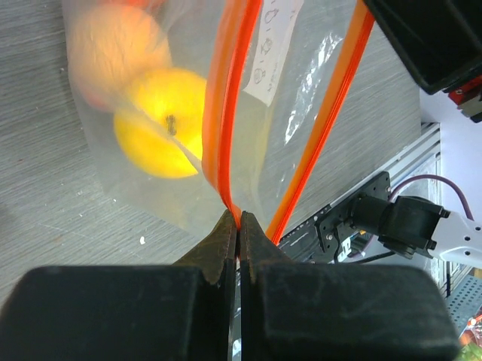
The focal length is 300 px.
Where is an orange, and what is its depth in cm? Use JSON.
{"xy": [116, 41], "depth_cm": 27.1}
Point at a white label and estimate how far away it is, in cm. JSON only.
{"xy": [280, 13], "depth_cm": 36.9}
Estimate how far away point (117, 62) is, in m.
0.27
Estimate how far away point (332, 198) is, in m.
0.51
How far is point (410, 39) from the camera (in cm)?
12.5
